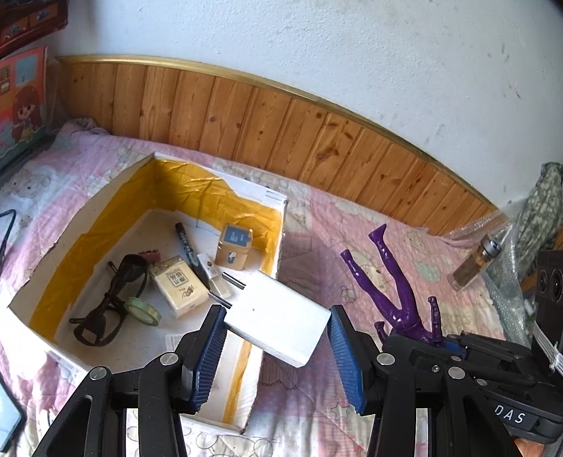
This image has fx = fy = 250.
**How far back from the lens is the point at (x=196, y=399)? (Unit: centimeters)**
It's about 6.3 cm away.

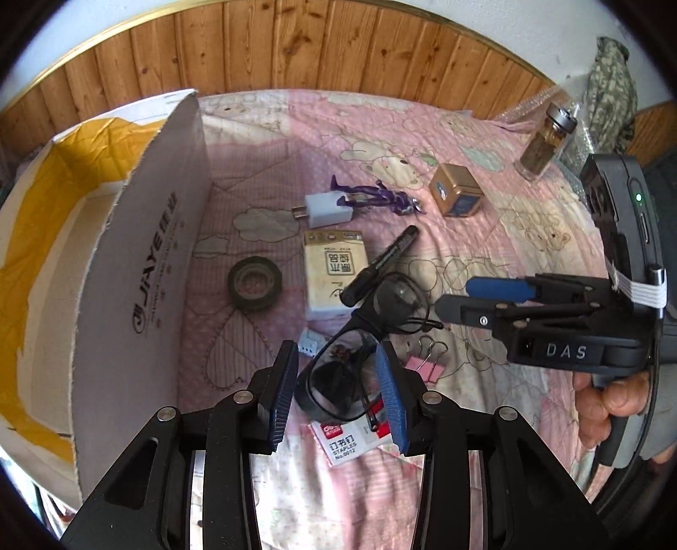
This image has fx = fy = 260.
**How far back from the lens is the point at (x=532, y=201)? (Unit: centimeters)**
It's about 36.3 cm away.

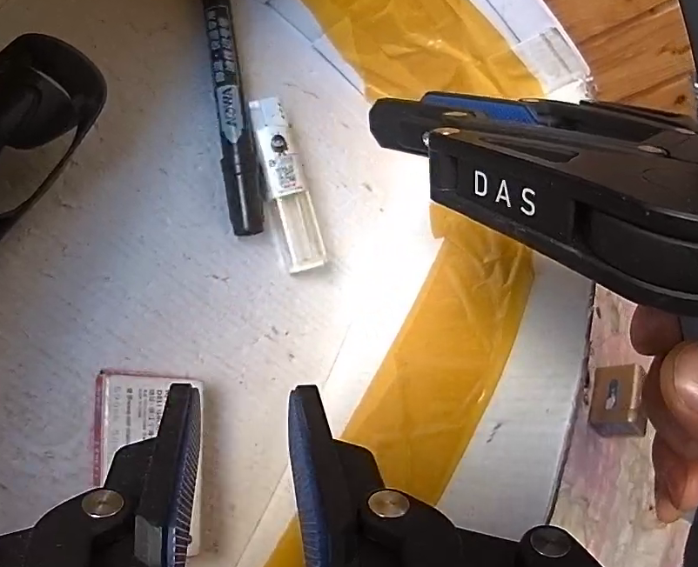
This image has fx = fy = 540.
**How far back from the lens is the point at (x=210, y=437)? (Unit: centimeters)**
It's about 20.2 cm away.

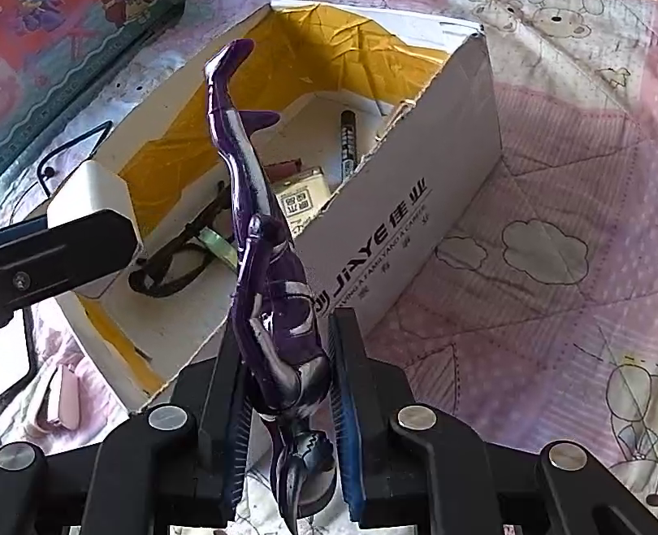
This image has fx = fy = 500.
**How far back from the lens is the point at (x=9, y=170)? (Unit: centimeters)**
It's about 65.1 cm away.

